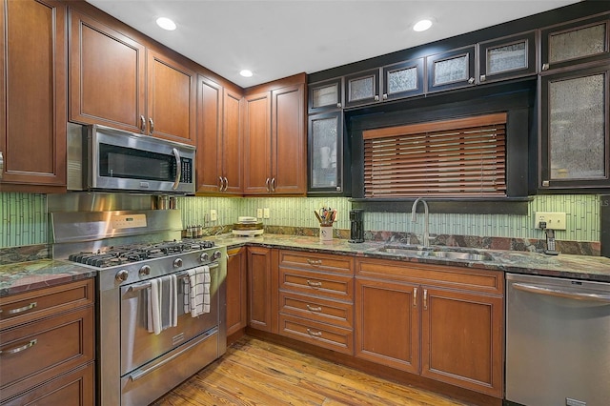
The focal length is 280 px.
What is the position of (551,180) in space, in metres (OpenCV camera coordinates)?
(1.63, -0.15, 1.89)

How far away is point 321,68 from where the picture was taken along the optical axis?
107 inches

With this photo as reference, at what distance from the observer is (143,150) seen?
2.09 meters

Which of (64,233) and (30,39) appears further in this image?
(64,233)

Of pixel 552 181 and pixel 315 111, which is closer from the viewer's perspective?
pixel 552 181

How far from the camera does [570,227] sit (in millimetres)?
2047

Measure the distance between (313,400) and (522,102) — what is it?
8.69 feet

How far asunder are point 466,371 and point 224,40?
2.93m

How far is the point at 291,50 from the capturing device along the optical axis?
2.40 meters

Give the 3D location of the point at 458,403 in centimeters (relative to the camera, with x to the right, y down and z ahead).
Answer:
(102, 133, 188)

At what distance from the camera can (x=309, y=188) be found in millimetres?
2838

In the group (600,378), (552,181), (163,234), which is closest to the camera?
(600,378)

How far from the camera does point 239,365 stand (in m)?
2.31

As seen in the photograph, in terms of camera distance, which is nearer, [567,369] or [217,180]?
[567,369]

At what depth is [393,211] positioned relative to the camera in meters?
2.70

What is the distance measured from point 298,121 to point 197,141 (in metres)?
0.98

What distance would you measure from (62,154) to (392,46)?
2469mm

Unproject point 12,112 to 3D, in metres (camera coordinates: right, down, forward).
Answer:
(-1.56, -0.48, 1.52)

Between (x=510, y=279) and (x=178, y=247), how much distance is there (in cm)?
223

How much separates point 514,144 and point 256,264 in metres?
2.38

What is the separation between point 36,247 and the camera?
184 centimetres

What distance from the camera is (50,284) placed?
1390mm

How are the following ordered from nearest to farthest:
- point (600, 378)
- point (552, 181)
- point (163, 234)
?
point (600, 378)
point (552, 181)
point (163, 234)
